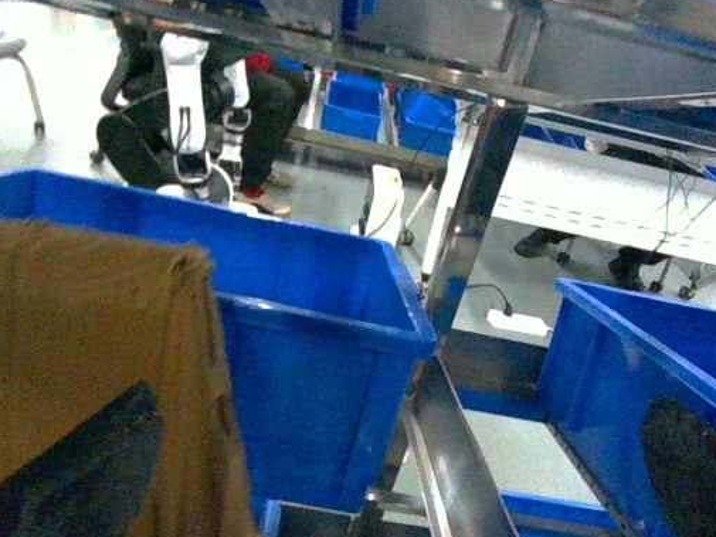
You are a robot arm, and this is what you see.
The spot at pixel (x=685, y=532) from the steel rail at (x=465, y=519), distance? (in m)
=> The real-world distance between the spot at pixel (x=685, y=532) and the steel rail at (x=465, y=519) is approximately 0.451 m.
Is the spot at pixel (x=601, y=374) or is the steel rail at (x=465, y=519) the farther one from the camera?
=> Of the two, the spot at pixel (x=601, y=374) and the steel rail at (x=465, y=519), the farther is the spot at pixel (x=601, y=374).
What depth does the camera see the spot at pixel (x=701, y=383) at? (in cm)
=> In this image, the depth of the spot at pixel (x=701, y=383) is roughly 45.1 cm.
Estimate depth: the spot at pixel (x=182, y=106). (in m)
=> Looking through the camera, the spot at pixel (x=182, y=106) is about 1.056 m away.
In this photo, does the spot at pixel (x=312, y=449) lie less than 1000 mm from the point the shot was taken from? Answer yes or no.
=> yes
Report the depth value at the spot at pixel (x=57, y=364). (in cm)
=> Relative to the camera, the spot at pixel (x=57, y=364) sits at a depth of 31.4 cm.
